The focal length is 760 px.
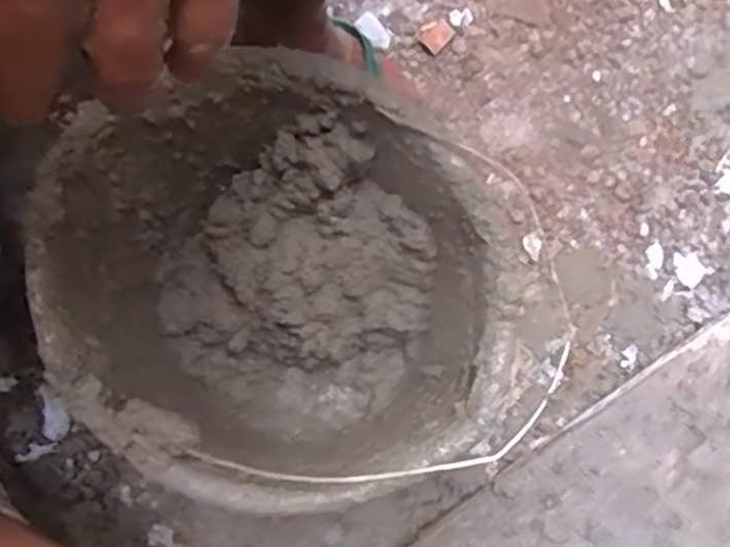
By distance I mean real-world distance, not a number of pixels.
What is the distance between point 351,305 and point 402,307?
0.04m

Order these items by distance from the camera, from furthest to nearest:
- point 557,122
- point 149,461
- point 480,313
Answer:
point 557,122 → point 480,313 → point 149,461

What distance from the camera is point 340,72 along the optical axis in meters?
0.49

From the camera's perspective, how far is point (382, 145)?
524mm

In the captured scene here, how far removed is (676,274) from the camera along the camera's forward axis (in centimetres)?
69.7

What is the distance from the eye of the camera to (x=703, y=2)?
28.95 inches

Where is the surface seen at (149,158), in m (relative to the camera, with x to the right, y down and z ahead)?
(-0.150, -0.079, 0.546)

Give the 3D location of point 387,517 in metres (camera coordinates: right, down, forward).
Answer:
(0.019, 0.207, 0.628)

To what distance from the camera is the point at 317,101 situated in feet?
1.69

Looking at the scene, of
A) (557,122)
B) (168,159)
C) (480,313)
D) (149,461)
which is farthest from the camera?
(557,122)

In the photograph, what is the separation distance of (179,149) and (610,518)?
1.435ft

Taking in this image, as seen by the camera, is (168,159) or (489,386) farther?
(168,159)

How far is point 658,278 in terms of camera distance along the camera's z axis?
2.286 ft

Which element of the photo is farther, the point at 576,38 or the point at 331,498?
the point at 576,38

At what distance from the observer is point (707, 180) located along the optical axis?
2.326ft

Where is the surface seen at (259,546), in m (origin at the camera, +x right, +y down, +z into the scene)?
(-0.088, 0.230, 0.628)

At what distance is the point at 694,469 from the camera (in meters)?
0.60

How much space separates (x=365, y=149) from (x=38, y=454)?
0.38m

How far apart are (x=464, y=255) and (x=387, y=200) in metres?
0.08

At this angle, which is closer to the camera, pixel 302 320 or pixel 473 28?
pixel 302 320

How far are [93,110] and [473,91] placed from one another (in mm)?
366

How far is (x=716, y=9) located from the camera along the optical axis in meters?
0.73

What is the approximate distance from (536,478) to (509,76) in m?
0.38
